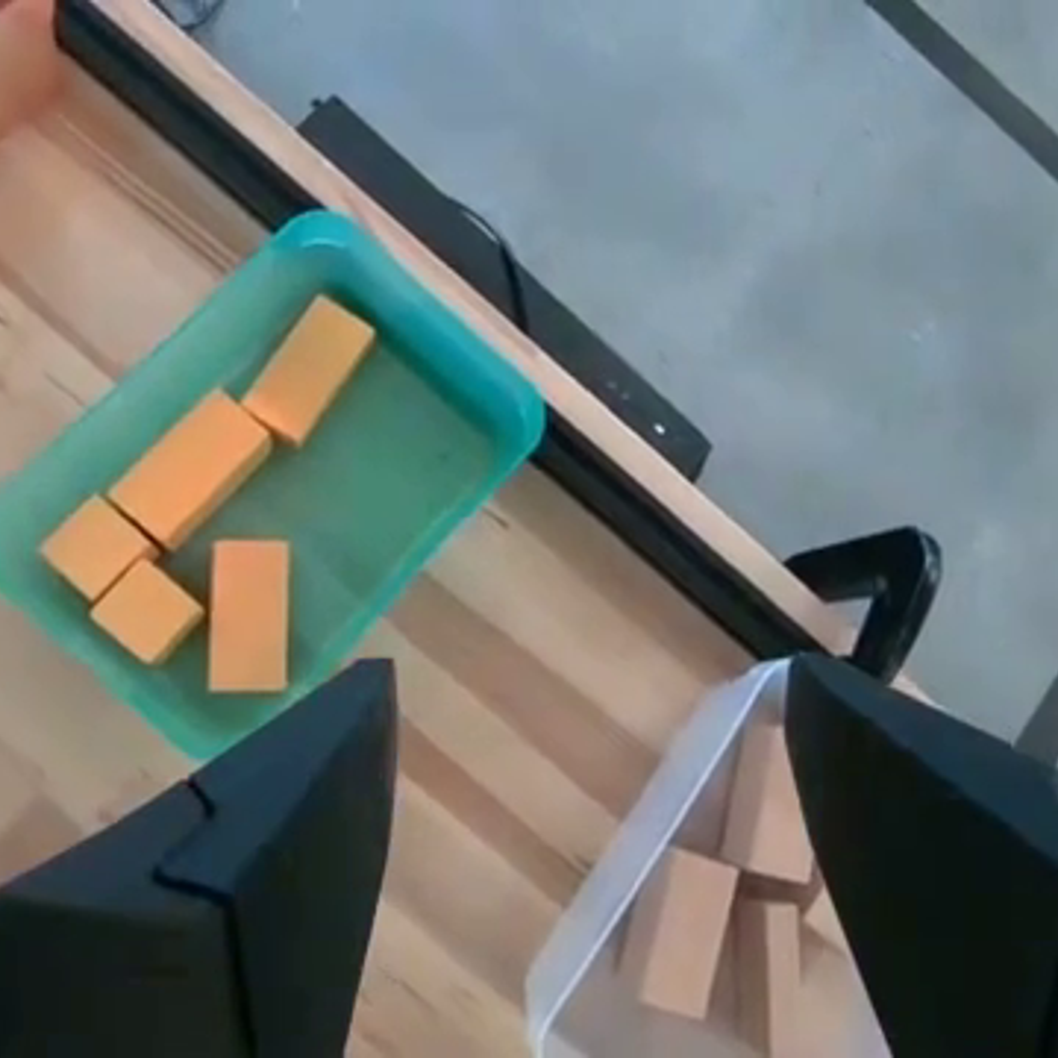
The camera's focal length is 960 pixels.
Along the camera's viewing axis, the orange bar block at (248, 636) is 38.7 cm out.
Taking its longest dimension, the orange bar block at (248, 636) measures about 6.1 cm.
The orange bar block at (248, 636) is roughly 2.9 cm across.
